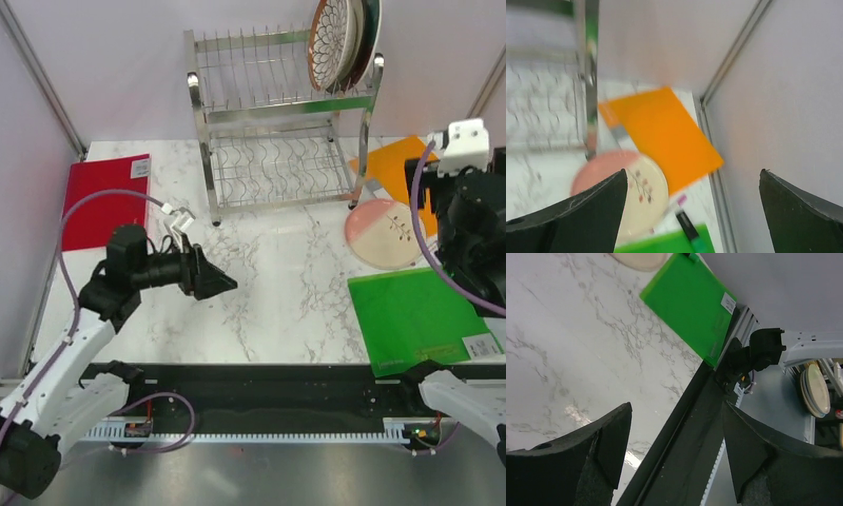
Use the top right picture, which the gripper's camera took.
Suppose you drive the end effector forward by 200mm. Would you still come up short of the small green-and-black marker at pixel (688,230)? no
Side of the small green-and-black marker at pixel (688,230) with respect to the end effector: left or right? left
